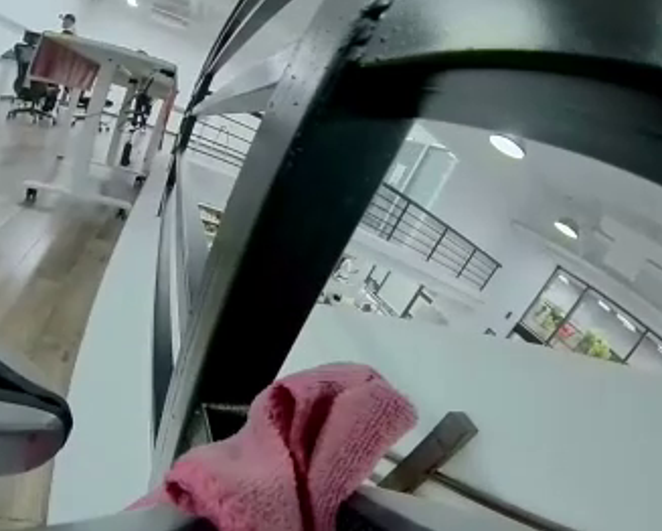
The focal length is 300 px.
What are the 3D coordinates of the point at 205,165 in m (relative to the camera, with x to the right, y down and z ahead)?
(-1.493, -1.258, 3.580)

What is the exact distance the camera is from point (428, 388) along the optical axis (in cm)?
152.5

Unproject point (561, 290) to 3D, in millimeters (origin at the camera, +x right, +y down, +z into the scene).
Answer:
(4975, 337, 5794)

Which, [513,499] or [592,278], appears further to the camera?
[592,278]

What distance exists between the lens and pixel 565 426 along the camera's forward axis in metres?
0.950

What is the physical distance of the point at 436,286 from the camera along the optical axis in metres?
6.223

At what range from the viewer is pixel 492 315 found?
6.602 m

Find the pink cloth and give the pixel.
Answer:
(294, 471)

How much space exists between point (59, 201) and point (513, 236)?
7845 millimetres

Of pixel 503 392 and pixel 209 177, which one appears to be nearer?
pixel 503 392

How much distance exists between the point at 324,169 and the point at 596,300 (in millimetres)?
7420

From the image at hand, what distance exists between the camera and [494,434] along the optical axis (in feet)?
3.795

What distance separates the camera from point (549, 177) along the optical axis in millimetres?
5063

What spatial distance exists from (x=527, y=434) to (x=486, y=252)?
6.317 metres

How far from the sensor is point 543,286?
6.032 metres

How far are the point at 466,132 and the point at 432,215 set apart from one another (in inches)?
58.75

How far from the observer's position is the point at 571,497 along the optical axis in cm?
79.6

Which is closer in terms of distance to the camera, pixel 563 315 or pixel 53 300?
pixel 53 300
